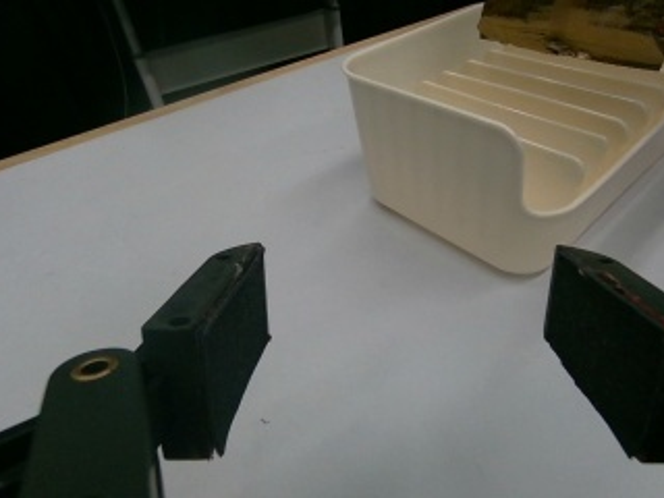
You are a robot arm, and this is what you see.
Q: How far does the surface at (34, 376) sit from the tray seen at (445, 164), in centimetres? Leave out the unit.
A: 23.1
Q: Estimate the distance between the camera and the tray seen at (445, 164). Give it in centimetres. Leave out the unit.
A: 22.2
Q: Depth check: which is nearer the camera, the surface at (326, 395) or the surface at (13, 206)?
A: surface at (326, 395)
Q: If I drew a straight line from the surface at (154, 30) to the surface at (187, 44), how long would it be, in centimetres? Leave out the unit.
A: 11.8
